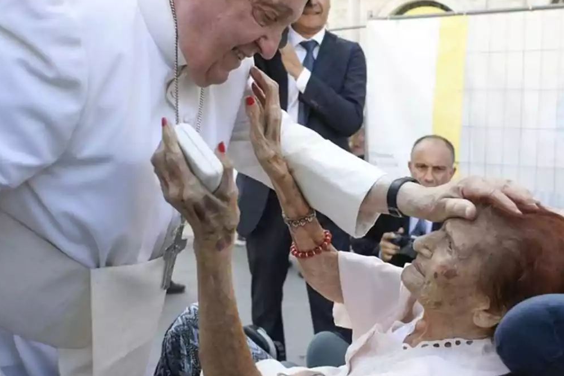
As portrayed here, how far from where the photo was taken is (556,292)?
51.3 inches

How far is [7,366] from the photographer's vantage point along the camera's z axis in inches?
47.2

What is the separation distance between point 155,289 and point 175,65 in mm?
414

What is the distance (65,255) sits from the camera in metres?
1.13

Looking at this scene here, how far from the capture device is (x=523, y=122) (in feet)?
14.0

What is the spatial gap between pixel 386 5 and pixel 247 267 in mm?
5008

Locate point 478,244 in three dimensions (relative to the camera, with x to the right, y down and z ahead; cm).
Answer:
(40, 11, 138)

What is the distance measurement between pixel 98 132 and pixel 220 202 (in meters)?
0.24

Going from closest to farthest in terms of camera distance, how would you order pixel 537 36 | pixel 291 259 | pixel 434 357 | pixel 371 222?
pixel 434 357, pixel 371 222, pixel 537 36, pixel 291 259

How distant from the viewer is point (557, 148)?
411cm

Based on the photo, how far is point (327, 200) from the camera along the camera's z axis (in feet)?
5.19

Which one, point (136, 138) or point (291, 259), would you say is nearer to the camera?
point (136, 138)

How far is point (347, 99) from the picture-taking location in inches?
117

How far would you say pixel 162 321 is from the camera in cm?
390

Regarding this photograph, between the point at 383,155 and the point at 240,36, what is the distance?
3.53 metres

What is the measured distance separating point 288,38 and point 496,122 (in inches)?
73.2

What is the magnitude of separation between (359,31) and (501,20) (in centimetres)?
192

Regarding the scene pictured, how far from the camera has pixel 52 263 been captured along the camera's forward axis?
1.13 m

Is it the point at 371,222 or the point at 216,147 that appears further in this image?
the point at 371,222

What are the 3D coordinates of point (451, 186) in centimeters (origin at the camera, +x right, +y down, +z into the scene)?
(36, 0, 146)

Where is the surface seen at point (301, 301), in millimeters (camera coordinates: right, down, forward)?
(127, 743, 4442)

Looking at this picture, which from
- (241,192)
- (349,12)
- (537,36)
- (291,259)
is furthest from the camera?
(349,12)

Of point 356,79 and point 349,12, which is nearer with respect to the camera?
point 356,79
